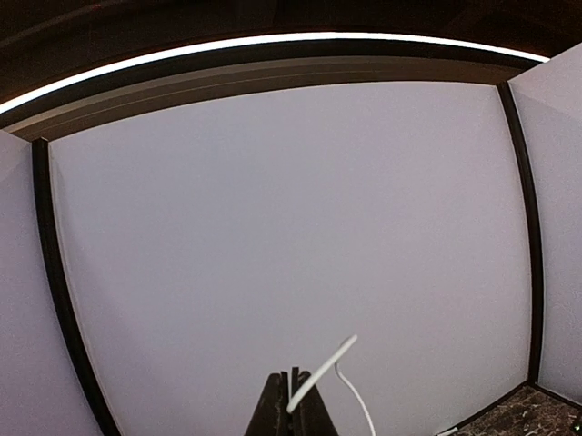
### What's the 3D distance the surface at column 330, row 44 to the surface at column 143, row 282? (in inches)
85.1 in

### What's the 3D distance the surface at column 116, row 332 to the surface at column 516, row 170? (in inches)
43.0 in

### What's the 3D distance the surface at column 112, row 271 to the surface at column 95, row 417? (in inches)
13.6 in

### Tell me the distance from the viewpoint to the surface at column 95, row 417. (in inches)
19.9 in

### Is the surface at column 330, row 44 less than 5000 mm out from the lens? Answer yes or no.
Yes

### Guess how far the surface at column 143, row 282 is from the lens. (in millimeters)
563 mm

